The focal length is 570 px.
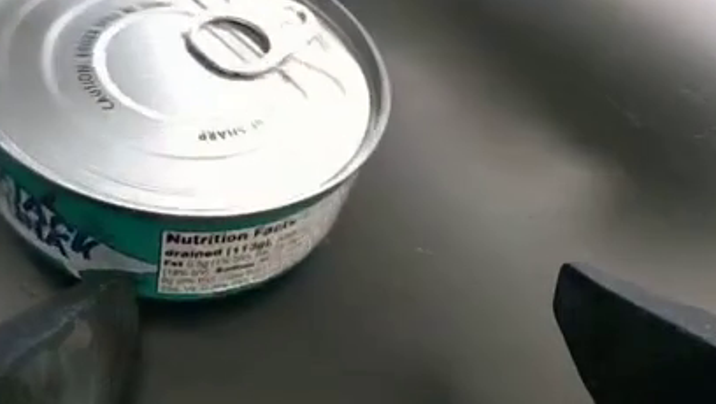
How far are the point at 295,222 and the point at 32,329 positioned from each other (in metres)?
0.049

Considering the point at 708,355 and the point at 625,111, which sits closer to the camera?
the point at 708,355

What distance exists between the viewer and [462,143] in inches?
6.96

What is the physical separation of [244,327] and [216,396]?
1.6 centimetres

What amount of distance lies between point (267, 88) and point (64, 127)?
0.040 metres

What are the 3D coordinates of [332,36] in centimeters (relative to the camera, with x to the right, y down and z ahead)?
(-0.6, -3.9, 13.3)

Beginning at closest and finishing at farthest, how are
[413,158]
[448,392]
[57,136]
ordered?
1. [57,136]
2. [448,392]
3. [413,158]

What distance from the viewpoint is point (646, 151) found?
0.642 ft

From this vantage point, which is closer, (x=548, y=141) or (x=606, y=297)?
(x=606, y=297)

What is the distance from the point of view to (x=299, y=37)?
5.02 inches

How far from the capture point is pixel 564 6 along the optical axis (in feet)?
0.784

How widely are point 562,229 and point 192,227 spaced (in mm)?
110

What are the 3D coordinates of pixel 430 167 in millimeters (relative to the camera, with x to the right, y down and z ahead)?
(21, -10, 167)

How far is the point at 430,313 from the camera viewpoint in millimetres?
140

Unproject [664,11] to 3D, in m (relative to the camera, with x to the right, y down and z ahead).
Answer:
(0.131, -0.082, 0.256)

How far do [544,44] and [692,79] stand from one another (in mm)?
60

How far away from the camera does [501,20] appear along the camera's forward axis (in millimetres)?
222

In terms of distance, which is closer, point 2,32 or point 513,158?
point 2,32

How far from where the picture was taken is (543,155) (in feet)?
0.599

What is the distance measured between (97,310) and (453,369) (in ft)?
0.264

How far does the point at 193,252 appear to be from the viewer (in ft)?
0.332

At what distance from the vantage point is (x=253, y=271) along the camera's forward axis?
0.112m

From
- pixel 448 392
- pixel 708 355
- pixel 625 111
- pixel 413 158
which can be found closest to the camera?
pixel 708 355
